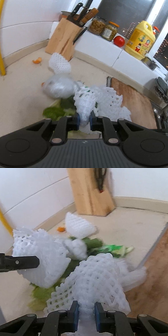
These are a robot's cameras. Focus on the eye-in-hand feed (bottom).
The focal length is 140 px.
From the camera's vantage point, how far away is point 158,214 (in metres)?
0.417

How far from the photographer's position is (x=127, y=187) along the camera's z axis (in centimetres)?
47.3

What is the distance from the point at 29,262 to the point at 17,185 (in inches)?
16.09

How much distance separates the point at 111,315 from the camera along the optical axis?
89 mm

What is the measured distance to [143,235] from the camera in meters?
0.359

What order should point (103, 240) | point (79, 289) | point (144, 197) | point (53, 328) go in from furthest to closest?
point (144, 197)
point (103, 240)
point (79, 289)
point (53, 328)

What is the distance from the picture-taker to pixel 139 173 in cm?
40.0

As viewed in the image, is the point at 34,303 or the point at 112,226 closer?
the point at 34,303

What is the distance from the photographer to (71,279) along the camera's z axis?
151mm

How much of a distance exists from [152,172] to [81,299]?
0.439m

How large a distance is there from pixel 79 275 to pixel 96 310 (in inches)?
1.84

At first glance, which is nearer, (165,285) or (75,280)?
(75,280)

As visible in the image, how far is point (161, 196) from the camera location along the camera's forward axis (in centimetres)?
39.7

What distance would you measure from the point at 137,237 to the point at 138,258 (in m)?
0.085

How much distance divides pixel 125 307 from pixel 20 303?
284 mm

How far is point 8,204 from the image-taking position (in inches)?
18.14

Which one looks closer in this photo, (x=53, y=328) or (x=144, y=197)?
(x=53, y=328)

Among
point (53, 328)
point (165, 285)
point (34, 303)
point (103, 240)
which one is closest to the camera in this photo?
point (53, 328)

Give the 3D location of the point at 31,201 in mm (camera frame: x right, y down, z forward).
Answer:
(-206, -206, 519)

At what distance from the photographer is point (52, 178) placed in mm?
547

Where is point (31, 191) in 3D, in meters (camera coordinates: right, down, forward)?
(-0.208, -0.246, 0.504)

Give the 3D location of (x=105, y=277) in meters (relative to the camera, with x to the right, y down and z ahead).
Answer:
(0.021, 0.025, 0.138)

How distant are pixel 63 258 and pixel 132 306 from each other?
0.137 m
